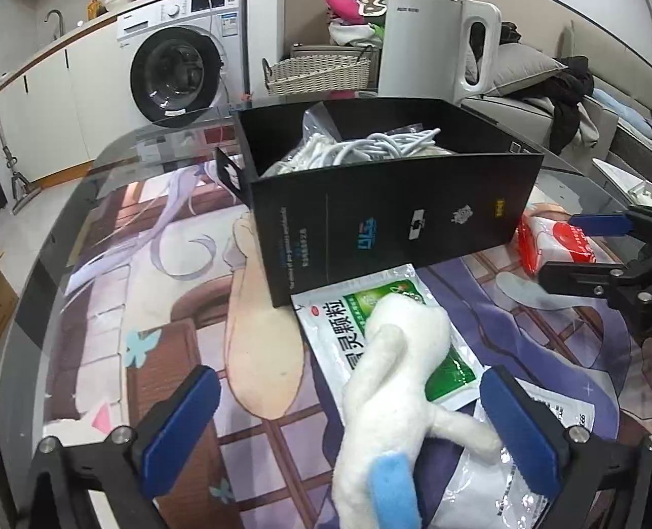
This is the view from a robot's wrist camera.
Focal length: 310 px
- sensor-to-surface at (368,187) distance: 13.5 centimetres
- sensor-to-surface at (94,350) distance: 13.9 centimetres
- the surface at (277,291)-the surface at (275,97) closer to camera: the surface at (277,291)
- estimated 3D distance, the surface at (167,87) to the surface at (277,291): 150.1 centimetres
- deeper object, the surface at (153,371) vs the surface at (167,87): the surface at (167,87)
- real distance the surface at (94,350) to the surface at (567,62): 220.3 centimetres
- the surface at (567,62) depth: 111.2 centimetres
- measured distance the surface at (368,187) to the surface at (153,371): 13.8 centimetres
